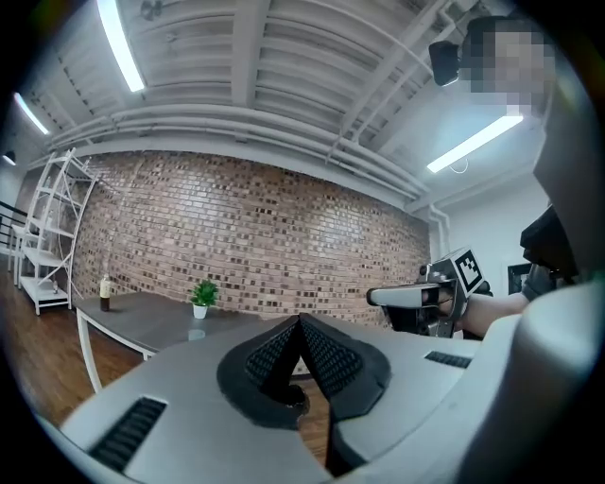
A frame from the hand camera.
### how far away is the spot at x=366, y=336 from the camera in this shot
0.07 m, roughly.

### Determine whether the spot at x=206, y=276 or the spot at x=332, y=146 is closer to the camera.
The closer one is the spot at x=206, y=276.

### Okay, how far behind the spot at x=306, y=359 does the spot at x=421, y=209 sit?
1.91 m, approximately.

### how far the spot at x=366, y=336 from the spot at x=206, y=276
Around 1.44 m, point to point.

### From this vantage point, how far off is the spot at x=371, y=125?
It's roughly 1.37 m from the lens.

